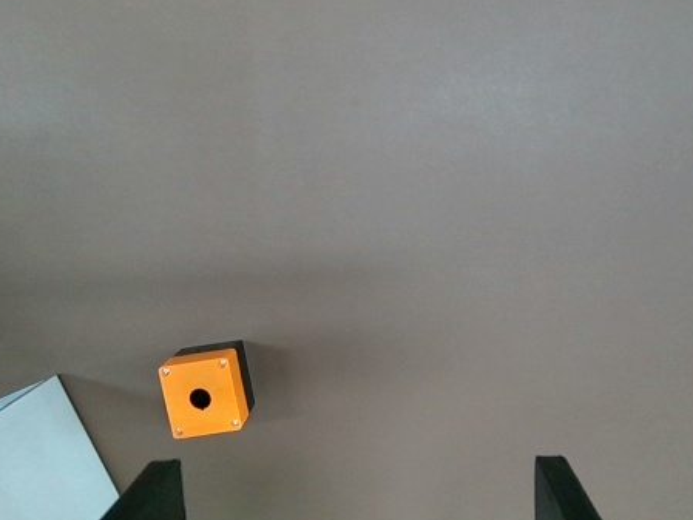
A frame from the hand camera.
- distance from camera to the orange cube at x=206, y=394?
A: 47.7 in
B: 24.7 in
C: 12.8 in
- B
- how far away is pixel x=519, y=176 from the camera in this shot
A: 77.2 in
B: 24.2 in
C: 35.6 in
D: 52.5 in
- B
- Depth reading at pixel x=644, y=88?
A: 12.1 in
B: 6.3 in
C: 3.3 in
D: 23.2 in
- D
- Length of the straight line joining pixel x=658, y=162 and the orange cube at x=206, y=394?
A: 11.0 in
B: 20.9 in
- B
- Say whether pixel x=658, y=162 is located less than 10 in from the camera that shot this.
A: Yes
B: No
- B
- Find the depth of pixel x=209, y=135.
A: 25.0 in
B: 48.2 in
- A
